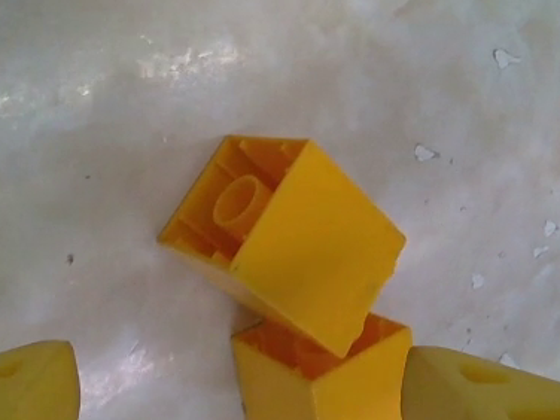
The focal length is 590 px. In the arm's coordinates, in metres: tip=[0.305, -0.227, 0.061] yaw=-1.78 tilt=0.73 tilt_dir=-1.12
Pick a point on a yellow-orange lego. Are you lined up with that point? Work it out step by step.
Yellow-orange lego: pixel (283, 230)
Where the gripper would land if lowered vertically: (120, 305)
Error right in the image: about 0.021 m
Error up in the image: about 0.019 m
Image right, in the arm's axes = (cos(yaw), sin(yaw)) = (cos(-1.78), sin(-1.78)) = (-0.208, -0.978)
Image up, in the arm's axes = (-sin(yaw), cos(yaw)) = (0.978, -0.208)
Move = error right * image right + error up * image up = 0.021 * (-0.208, -0.978) + 0.019 * (0.978, -0.208) = (0.014, -0.024) m
New position = tip + move = (0.305, -0.227) + (0.014, -0.024) = (0.319, -0.251) m
Distance to move = sqrt(0.014^2 + (-0.024)^2) = 0.028 m
Lined up (within 0.02 m)? 0.028 >= 0.02, so no
